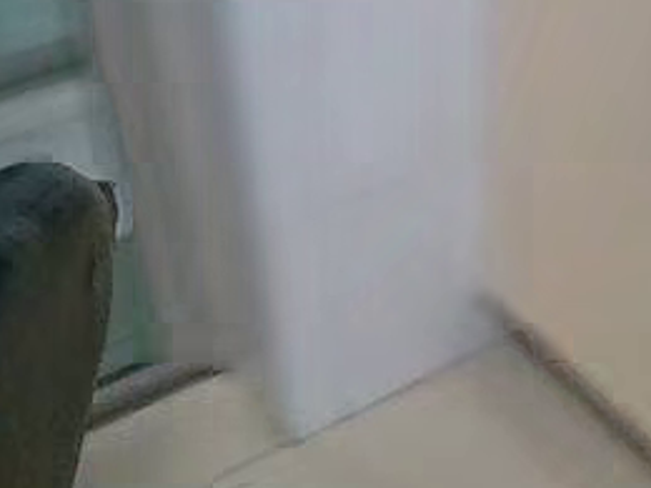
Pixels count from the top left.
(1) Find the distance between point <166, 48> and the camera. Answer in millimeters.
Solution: 836 millimeters
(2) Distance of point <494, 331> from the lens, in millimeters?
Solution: 1091 millimeters
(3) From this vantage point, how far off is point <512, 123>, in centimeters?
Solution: 84.8 centimeters
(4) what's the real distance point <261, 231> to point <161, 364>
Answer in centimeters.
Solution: 26.4 centimeters
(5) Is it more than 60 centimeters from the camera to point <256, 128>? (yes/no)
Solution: yes
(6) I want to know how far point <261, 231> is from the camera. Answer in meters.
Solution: 0.894 meters
